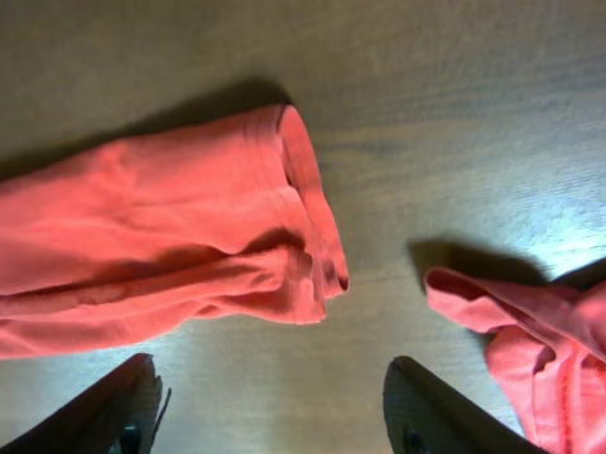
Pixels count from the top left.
### Which side would I find the cloth near x=168, y=231 on relative to my fingers, left or right?
left

### How far must the jaws travel forward to reach the level of the cloth near x=168, y=231?
roughly 15.3 cm

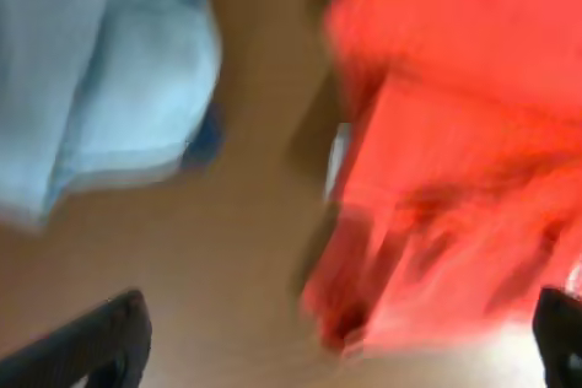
### Which side would I find the cloth near x=535, y=60 on relative to my fingers, left or right?
right

### How far must the jaws travel forward to reach the level of the cloth near x=535, y=60?
roughly 19.2 cm

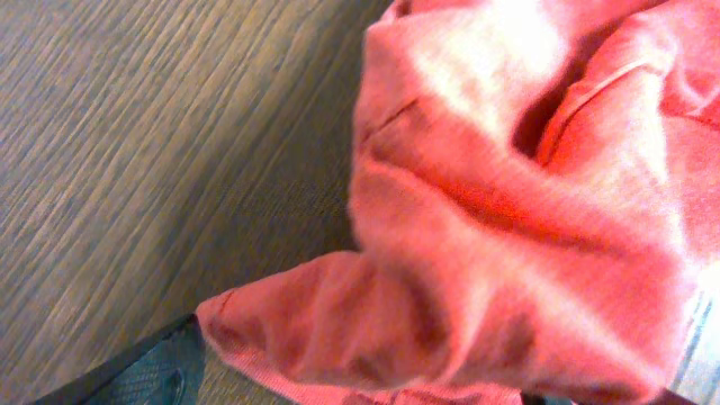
### Which side would I find the cloth near x=515, y=316 on relative to my fingers, left or right?
right

